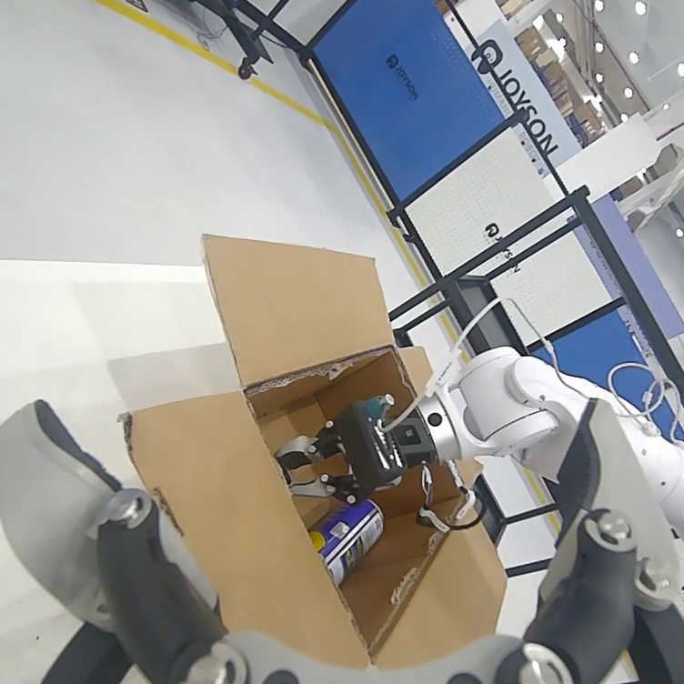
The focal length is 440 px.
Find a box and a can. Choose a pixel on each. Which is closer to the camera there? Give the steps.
Box: pixel (305, 316), depth ≈ 42.2 cm
Can: pixel (346, 537), depth ≈ 49.6 cm
Compare the depths: 42.2 < 49.6
Closer to the camera: box
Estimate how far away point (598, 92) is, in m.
4.72
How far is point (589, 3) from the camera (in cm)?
442.1
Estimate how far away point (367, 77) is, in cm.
323.7
